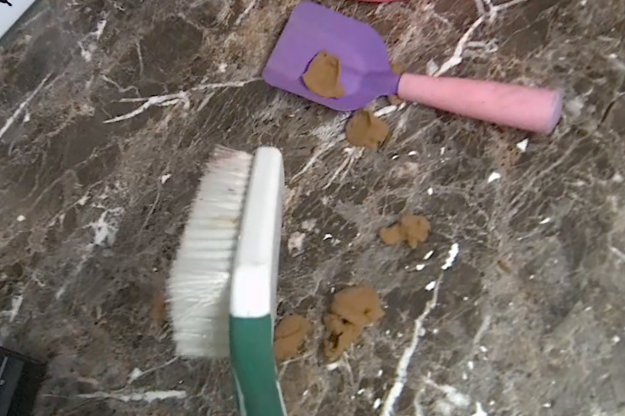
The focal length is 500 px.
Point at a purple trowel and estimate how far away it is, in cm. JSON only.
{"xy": [526, 108], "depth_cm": 30.6}
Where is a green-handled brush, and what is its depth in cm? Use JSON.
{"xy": [225, 264], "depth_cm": 13.0}
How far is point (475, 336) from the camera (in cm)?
30.0
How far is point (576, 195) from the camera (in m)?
0.309
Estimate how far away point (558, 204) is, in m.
0.310
